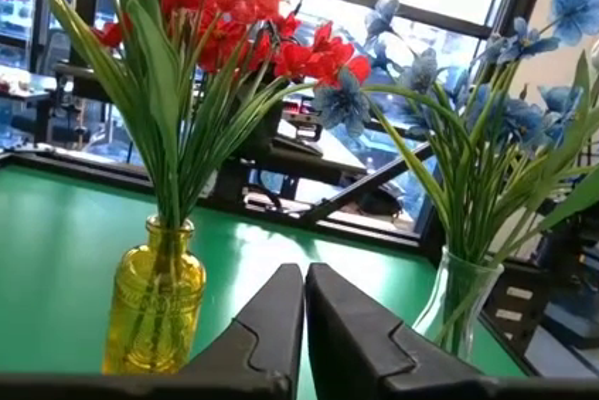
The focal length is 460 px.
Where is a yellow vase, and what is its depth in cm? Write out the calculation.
Pixel: (153, 309)
Edge pixels: (112, 292), (200, 304)
Span in the image = sqrt((200 - 112)**2 + (304 - 292)**2) = 89 px
True span ~ 6.6 cm
Distance = focal length * true span / span in the image = 460 * 6.6 / 89 = 34.1 cm
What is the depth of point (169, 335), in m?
0.331
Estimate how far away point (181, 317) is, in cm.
33.1
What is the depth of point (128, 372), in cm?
34.0
